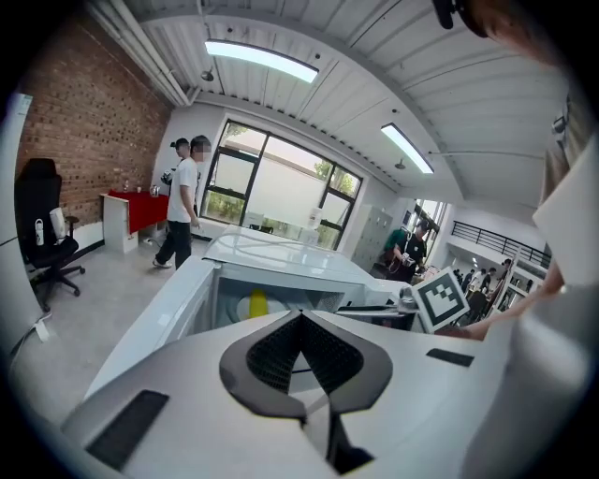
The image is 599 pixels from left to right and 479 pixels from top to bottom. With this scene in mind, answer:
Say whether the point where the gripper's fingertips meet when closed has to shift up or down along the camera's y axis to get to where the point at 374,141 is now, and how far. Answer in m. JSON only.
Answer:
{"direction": "up", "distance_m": 1.965}

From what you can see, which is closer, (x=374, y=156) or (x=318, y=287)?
(x=318, y=287)

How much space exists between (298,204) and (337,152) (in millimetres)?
1508

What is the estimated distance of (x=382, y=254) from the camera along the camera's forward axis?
12.845 feet

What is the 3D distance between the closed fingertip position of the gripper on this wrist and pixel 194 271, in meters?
0.162

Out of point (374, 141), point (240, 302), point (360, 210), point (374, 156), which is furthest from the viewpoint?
point (360, 210)

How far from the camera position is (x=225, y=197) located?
2.837 m

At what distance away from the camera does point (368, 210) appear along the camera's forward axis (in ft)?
10.134

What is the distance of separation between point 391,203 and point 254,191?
3780 mm

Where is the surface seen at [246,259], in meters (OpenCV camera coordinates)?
(-0.097, 0.034, 0.251)

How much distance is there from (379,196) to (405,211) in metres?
1.332

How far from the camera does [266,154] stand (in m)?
2.779

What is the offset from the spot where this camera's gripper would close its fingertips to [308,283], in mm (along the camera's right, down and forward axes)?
(11, 34, 170)

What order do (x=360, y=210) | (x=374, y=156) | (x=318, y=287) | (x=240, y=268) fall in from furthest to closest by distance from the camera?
(x=360, y=210)
(x=374, y=156)
(x=318, y=287)
(x=240, y=268)

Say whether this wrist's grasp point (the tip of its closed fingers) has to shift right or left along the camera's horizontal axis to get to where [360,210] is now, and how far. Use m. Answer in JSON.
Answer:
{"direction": "right", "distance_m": 1.537}

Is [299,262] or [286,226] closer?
[299,262]

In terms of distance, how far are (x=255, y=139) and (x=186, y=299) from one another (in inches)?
137.22

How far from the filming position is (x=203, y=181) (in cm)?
245.3

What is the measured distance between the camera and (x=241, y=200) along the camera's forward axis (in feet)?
9.675

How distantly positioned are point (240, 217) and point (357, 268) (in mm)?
3072

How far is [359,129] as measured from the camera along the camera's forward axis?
2032 millimetres

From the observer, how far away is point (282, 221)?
10.910ft

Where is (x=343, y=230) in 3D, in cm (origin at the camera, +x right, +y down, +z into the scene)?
(121.9, -29.2, 382.0)

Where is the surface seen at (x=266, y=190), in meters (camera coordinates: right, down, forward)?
(-0.734, -1.137, 3.014)

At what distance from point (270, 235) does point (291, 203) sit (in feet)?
9.549

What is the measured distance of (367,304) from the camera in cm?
31.8

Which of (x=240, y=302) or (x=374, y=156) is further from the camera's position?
(x=374, y=156)
